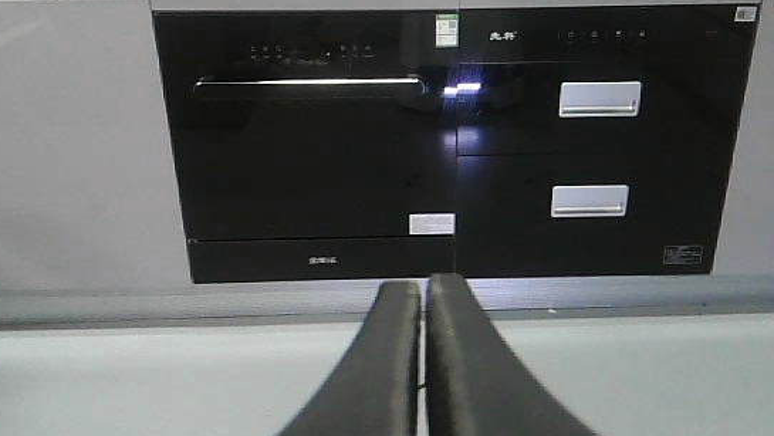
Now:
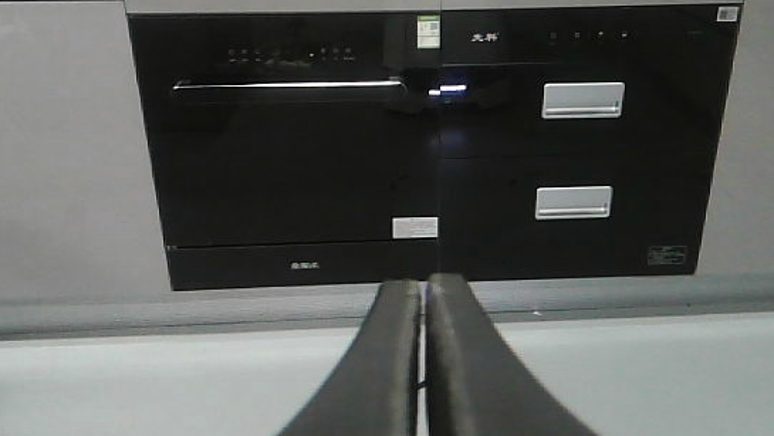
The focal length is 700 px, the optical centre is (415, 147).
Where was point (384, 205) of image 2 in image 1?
[400, 201]
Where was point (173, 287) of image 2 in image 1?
[194, 279]
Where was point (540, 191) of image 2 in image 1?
[556, 189]
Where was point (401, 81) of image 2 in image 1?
[419, 79]
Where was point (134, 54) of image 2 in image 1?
[157, 51]
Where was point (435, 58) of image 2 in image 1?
[452, 57]
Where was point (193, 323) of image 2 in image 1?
[212, 315]
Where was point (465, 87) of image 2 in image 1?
[480, 85]
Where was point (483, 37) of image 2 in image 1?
[501, 36]
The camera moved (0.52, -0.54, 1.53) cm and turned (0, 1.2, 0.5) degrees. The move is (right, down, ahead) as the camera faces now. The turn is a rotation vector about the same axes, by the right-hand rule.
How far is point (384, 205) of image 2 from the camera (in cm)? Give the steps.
Match in image 1: (400, 201)
Lens distortion: small
Corrected for the turn = (400, 201) rotated by (0, -1.2, -0.5) degrees = (386, 201)
Shift in y = 201 - 205 = -4 px, too small to triangulate
Depth by eye: about 150.2 cm
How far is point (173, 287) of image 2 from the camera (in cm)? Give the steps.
Match in image 1: (194, 279)
Lens distortion: small
Corrected for the turn = (194, 279) rotated by (0, -1.2, -0.5) degrees = (179, 282)
Shift in x = 179 - 173 = 6 px, too small to triangulate
Depth by eye: about 155.3 cm
